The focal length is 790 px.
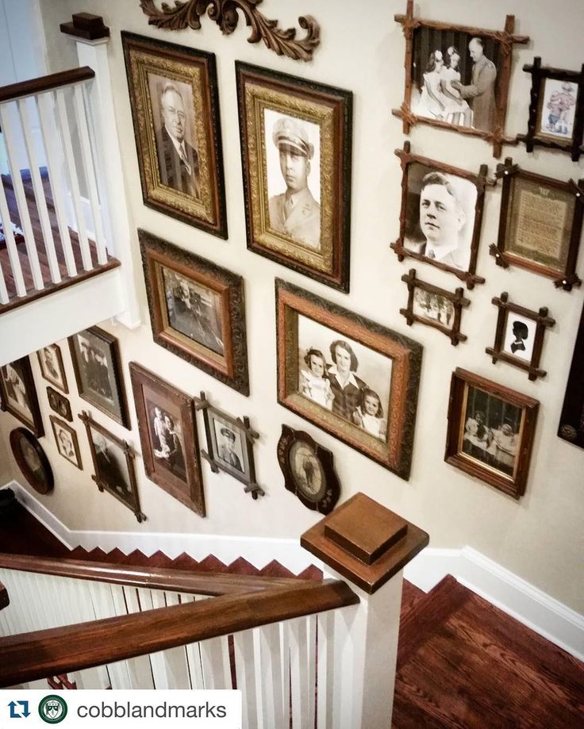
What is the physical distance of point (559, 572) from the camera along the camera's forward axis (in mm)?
3100

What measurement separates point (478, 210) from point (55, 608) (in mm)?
2074

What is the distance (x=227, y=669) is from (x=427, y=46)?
76.2 inches

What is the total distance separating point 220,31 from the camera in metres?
3.15

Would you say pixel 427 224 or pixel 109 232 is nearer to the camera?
pixel 427 224

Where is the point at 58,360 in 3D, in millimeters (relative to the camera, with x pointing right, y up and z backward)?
(-1594, 27, -5418)

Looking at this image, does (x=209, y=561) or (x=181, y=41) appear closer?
(x=181, y=41)

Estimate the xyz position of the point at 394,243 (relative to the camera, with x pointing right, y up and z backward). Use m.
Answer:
(0.38, 0.45, -2.95)

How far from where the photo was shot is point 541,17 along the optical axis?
2.24 m

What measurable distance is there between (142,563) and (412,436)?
2.80 meters

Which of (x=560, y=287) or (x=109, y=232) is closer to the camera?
(x=560, y=287)

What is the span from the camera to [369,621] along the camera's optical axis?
1842 millimetres

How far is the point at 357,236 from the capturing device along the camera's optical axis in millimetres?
3090

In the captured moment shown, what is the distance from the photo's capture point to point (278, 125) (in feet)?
10.2

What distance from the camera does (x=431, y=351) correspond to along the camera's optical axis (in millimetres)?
3068

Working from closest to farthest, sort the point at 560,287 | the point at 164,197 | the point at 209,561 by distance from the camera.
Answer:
1. the point at 560,287
2. the point at 164,197
3. the point at 209,561

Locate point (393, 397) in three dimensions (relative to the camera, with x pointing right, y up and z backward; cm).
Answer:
(42, -13, -328)

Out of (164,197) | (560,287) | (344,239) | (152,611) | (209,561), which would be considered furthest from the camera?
(209,561)

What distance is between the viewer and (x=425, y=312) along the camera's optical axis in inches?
118

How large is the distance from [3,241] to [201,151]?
134 cm

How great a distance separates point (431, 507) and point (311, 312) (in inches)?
38.8

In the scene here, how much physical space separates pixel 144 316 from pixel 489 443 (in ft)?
7.10

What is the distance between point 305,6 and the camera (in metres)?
2.81
